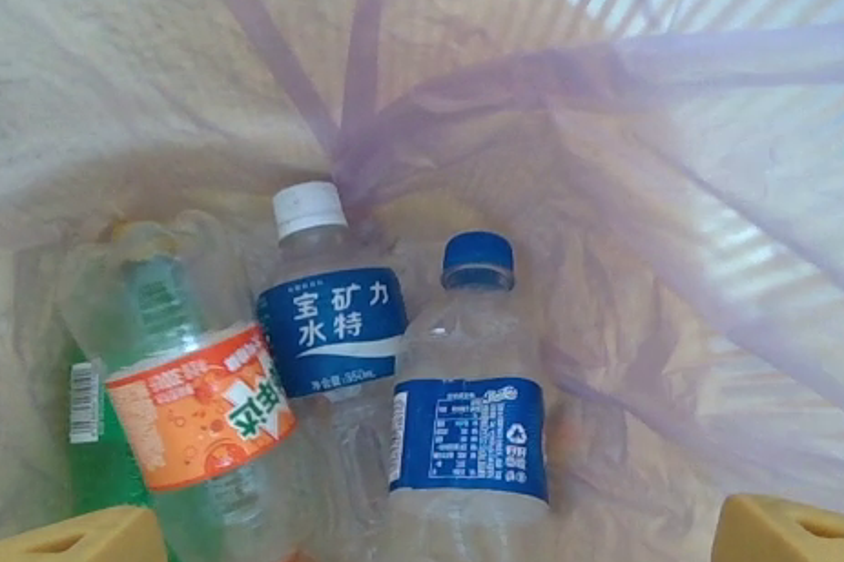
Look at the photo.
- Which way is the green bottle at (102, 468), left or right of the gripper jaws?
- Left
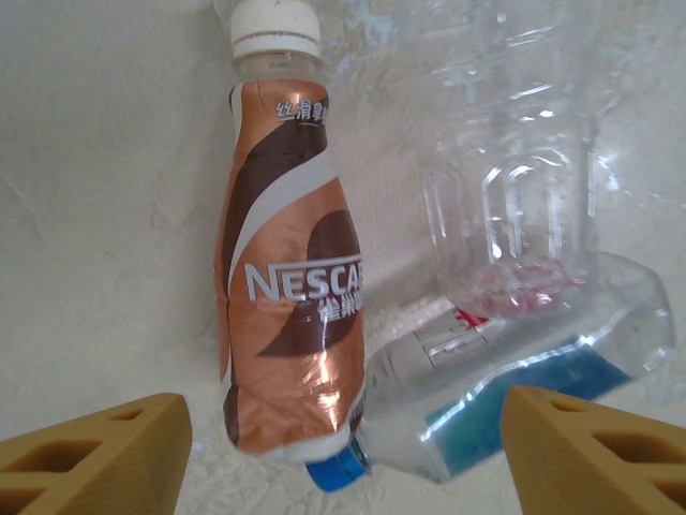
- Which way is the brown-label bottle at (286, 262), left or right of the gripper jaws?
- Left
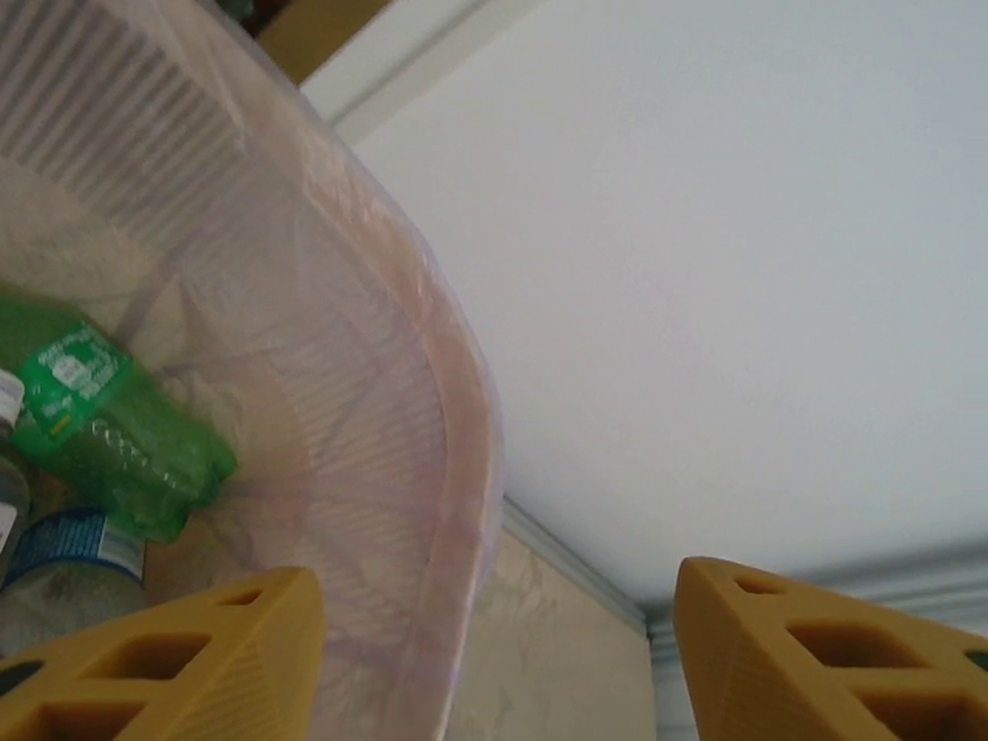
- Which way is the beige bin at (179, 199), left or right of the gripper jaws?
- Left
